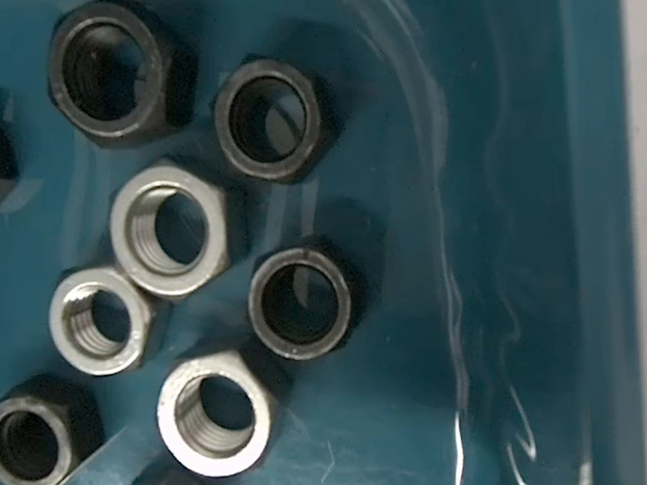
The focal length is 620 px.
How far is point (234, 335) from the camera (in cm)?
13.0
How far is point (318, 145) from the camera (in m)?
0.114
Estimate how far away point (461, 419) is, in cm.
12.8
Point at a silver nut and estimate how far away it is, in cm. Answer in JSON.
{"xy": [157, 271], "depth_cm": 12.2}
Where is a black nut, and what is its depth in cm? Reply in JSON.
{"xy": [120, 63], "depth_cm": 11.9}
